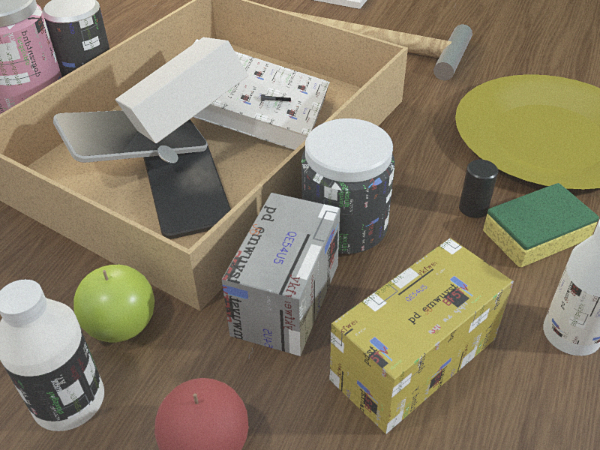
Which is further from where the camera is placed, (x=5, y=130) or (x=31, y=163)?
(x=31, y=163)

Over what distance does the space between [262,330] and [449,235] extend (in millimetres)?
226

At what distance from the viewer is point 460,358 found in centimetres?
53.1

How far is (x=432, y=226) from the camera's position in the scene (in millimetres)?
670

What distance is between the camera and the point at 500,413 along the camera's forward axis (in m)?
0.519

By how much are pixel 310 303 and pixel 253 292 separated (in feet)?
0.187

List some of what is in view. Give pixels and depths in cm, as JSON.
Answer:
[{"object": "bottle", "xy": [47, 358], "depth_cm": 45.3}, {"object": "bolt", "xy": [274, 98], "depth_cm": 75.8}]

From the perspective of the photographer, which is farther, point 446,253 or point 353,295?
point 353,295

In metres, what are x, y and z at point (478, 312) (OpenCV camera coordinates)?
(0.135, 0.066, 0.498)

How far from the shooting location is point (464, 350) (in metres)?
0.527

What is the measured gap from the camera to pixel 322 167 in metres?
0.577

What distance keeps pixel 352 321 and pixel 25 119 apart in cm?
44.9

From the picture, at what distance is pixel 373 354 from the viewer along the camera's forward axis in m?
0.468

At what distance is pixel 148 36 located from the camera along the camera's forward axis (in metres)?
0.829

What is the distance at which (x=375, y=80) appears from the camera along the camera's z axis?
73.6cm

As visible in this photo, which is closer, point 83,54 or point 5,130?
point 5,130

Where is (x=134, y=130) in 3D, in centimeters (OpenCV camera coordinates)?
(-18.0, -10.2, 71.4)

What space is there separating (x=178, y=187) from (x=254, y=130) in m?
0.113
